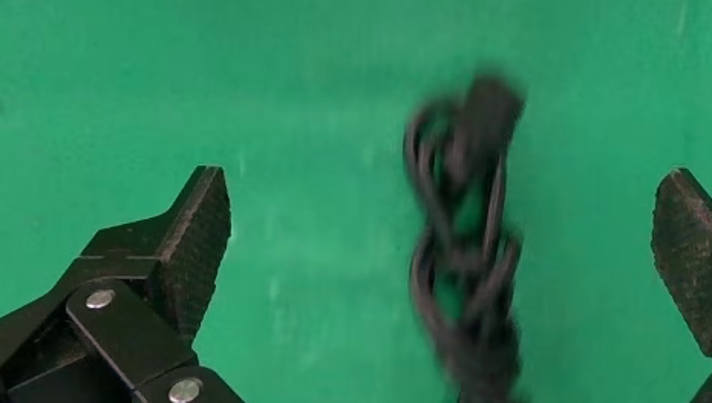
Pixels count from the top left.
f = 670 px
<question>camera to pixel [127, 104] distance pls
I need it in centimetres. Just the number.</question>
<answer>28.5</answer>
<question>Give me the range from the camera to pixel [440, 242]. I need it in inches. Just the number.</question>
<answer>10.9</answer>
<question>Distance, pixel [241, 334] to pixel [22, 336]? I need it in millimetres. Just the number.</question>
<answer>200</answer>
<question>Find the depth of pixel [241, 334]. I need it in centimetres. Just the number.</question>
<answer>30.2</answer>
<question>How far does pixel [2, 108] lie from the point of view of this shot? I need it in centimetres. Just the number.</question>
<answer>29.0</answer>
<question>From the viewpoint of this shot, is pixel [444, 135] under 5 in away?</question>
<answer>No.</answer>
